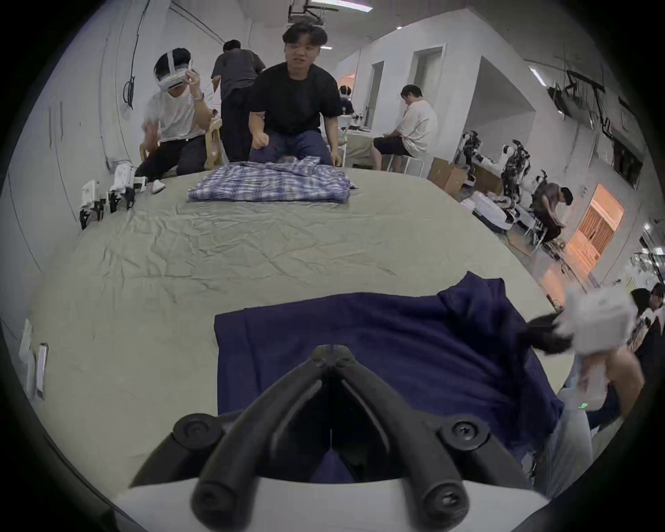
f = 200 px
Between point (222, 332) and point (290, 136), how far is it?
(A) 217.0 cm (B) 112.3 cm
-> B
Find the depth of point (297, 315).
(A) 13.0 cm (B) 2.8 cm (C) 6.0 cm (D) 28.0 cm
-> D
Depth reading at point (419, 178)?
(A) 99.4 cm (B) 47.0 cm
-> A
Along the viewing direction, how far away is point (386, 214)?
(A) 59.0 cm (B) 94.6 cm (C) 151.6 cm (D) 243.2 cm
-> A
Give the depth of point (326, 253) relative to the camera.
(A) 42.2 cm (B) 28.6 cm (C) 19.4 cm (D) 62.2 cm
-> A
